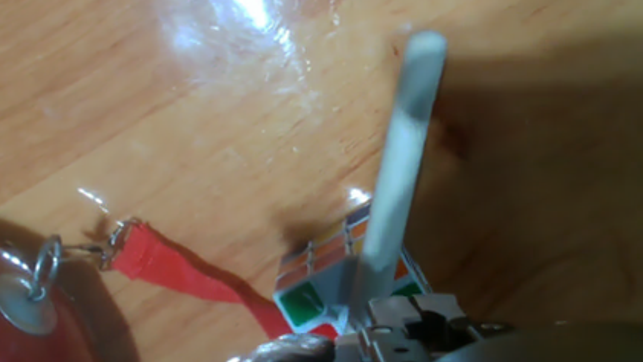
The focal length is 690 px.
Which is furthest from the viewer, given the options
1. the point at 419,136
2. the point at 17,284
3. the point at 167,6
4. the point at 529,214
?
the point at 529,214

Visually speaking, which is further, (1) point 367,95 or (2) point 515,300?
(2) point 515,300

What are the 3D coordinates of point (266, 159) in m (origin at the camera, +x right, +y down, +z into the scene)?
(-0.026, -0.010, 0.323)

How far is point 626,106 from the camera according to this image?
319mm

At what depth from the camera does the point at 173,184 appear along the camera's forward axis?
0.325 meters

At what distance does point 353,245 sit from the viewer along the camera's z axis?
28.6 centimetres

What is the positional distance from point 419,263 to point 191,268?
0.356 feet

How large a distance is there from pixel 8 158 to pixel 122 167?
2.14 inches

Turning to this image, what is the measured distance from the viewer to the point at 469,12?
1.016 ft

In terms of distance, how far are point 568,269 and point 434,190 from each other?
7.5 centimetres

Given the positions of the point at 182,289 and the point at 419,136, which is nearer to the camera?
the point at 419,136

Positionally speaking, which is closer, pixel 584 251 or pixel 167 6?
pixel 167 6

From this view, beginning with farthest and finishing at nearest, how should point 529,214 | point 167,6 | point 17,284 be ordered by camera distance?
point 529,214 → point 167,6 → point 17,284

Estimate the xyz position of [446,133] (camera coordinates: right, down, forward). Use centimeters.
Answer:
(5.8, -2.2, 32.1)

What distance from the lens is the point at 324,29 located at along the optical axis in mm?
310

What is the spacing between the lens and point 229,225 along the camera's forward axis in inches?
12.98

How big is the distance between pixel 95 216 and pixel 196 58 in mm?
90

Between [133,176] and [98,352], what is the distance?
9.1cm

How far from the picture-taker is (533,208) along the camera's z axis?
0.329 metres

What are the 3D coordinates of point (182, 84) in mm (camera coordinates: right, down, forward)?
(-64, -44, 315)

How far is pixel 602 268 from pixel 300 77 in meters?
0.169

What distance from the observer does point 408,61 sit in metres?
0.247

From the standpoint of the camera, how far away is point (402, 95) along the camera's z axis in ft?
0.824
